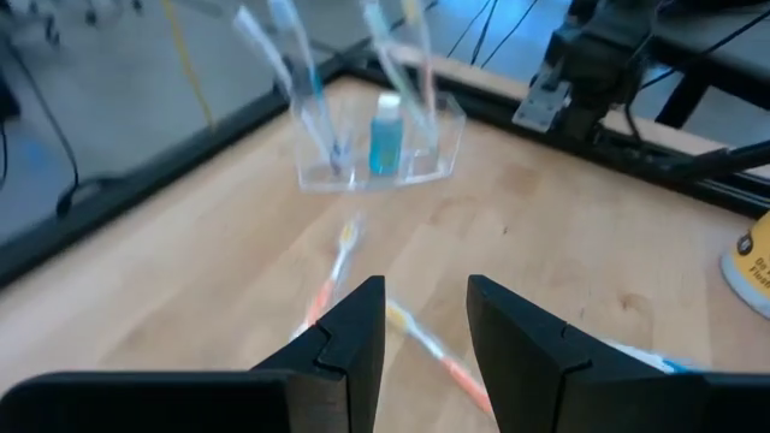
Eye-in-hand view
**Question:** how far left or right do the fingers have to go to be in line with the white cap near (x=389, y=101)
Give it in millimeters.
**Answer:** Probably 10 millimeters left.

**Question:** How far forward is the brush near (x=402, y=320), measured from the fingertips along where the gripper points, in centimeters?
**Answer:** I'd say 18.1 centimeters.

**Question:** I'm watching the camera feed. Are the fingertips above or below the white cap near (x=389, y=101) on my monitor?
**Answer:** The fingertips appear below the white cap near (x=389, y=101) in the picture.

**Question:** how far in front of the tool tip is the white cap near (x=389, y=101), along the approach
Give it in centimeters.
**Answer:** 32.0 centimeters more.

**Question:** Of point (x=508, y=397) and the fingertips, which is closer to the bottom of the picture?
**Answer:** Point (x=508, y=397) is nearer the bottom of the picture than the fingertips.

